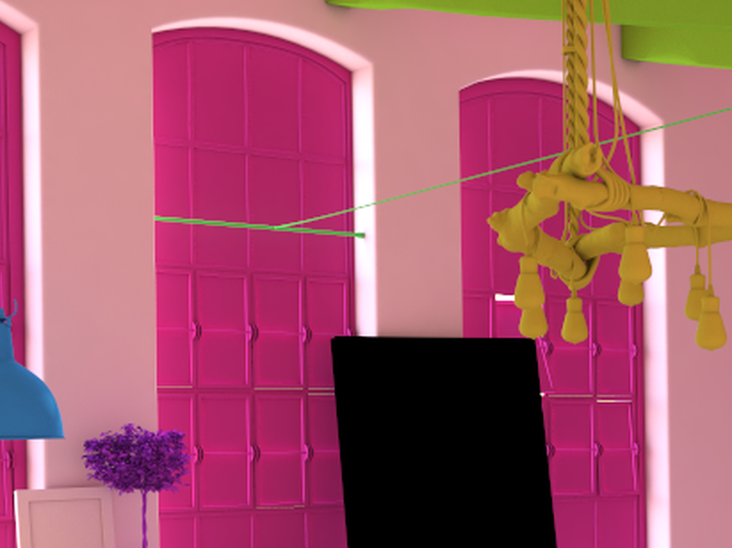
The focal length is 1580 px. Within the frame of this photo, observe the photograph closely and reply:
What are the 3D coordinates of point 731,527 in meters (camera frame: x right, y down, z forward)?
(2.20, 1.52, 9.32)

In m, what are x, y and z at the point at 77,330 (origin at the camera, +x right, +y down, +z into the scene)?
(-1.28, 0.26, 7.12)

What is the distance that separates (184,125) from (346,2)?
0.99 metres

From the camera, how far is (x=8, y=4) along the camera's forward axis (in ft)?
23.3

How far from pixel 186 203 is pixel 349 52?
3.85 feet

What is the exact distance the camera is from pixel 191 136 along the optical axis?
778 cm

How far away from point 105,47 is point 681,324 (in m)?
3.80

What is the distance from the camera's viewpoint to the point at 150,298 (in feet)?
24.1

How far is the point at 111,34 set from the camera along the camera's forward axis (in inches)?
290

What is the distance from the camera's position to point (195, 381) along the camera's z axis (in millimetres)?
7645

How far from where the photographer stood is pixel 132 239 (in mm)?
7313

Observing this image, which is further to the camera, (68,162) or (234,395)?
(234,395)

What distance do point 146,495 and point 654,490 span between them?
334 cm

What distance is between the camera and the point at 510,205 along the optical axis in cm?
887

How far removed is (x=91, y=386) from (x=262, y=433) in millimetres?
1043

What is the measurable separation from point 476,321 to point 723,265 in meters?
1.78

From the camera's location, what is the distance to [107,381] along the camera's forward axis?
23.5 feet

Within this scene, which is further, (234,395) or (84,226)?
(234,395)

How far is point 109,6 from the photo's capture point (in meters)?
7.37

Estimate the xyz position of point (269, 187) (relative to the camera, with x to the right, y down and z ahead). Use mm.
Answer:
(-476, -424, 8006)
